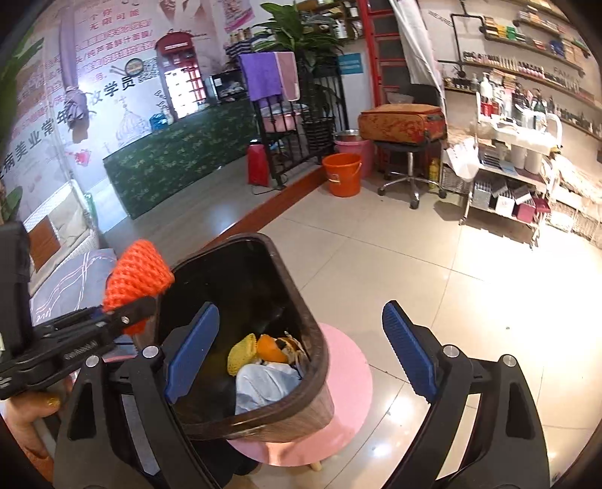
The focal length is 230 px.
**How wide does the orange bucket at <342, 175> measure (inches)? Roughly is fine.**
10 inches

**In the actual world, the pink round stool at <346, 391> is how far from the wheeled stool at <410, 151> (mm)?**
1262 millimetres

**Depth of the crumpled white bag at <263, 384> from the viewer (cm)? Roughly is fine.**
30 centimetres

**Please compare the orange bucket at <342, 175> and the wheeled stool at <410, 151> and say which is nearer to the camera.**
the wheeled stool

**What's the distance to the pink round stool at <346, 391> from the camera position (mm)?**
404 millimetres

